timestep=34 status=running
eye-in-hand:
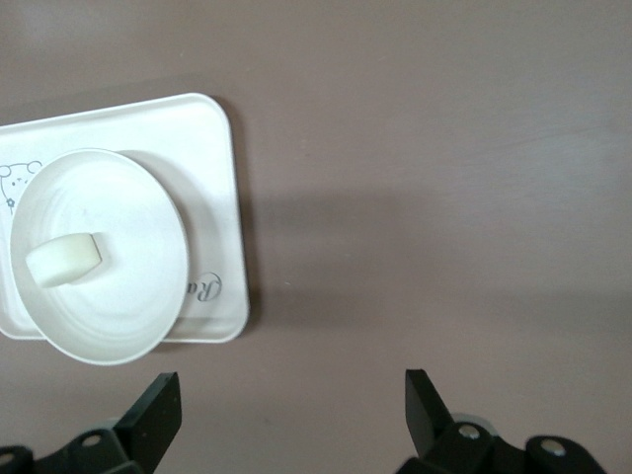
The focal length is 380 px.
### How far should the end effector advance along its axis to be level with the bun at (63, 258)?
Along the tool axis, the bun at (63, 258) sits beyond the tool tip by 7.5 inches.

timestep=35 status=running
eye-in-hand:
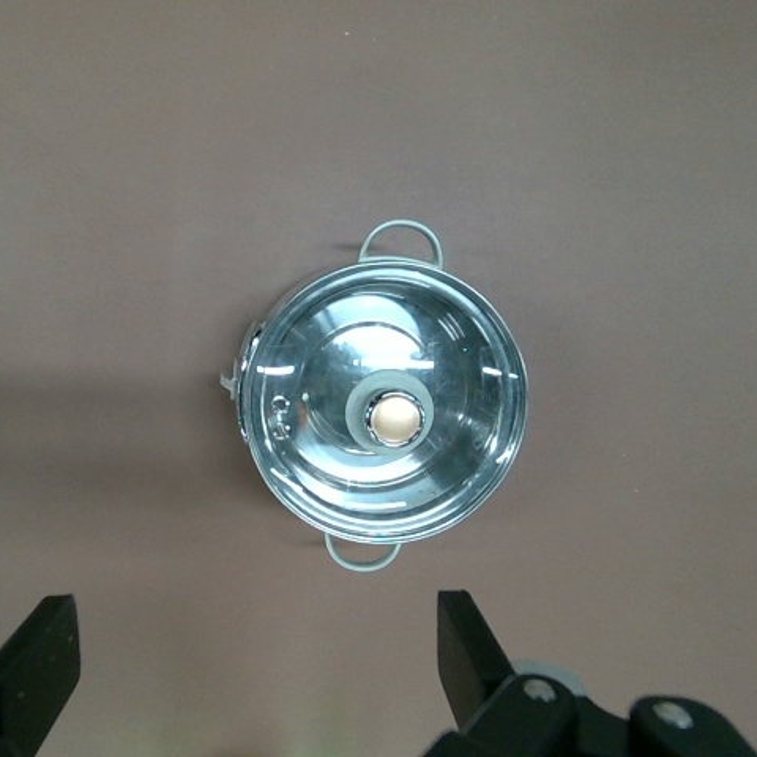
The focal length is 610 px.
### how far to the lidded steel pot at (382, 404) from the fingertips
The lidded steel pot at (382, 404) sits 12.2 inches from the gripper's fingertips.

